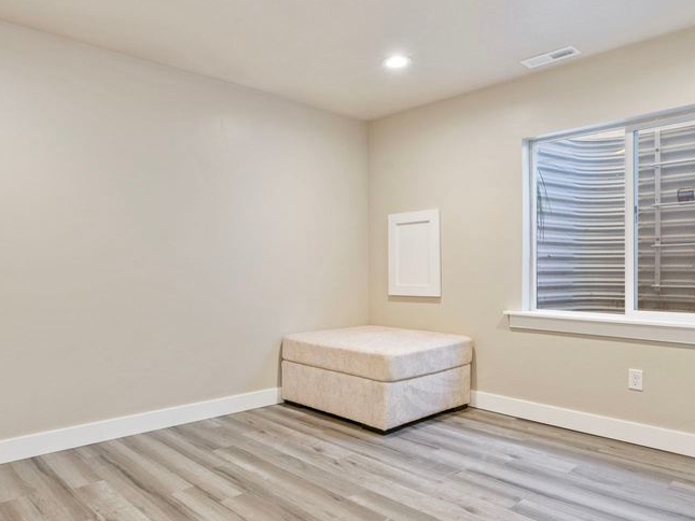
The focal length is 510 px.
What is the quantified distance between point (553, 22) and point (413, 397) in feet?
7.43

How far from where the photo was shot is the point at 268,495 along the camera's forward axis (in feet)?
7.50

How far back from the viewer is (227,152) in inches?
139

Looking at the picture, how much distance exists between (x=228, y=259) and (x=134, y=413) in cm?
119

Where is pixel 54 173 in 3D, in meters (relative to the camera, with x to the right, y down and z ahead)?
(-1.63, -0.48, 2.65)

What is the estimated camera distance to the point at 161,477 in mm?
2410

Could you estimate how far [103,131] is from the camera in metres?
2.86

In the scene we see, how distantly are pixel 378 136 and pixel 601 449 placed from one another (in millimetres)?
2843

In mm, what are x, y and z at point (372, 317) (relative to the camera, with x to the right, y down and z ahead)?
(190, 503, 4626)

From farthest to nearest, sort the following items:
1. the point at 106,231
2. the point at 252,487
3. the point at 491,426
the point at 491,426, the point at 106,231, the point at 252,487

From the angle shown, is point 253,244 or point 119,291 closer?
point 119,291

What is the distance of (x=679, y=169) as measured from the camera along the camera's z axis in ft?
10.6

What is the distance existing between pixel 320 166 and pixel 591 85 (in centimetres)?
192

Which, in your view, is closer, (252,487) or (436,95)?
(252,487)

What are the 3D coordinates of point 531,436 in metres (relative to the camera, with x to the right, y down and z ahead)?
(1.09, 1.07, 3.29)

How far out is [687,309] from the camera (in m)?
3.20

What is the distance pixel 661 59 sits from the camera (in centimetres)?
314

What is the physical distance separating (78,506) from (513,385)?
9.24ft

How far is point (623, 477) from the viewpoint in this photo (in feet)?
8.85

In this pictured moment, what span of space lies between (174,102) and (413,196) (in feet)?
6.65

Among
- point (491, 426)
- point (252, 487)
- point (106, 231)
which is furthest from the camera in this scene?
point (491, 426)

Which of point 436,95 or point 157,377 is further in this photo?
point 436,95

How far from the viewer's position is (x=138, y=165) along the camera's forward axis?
3.02 m
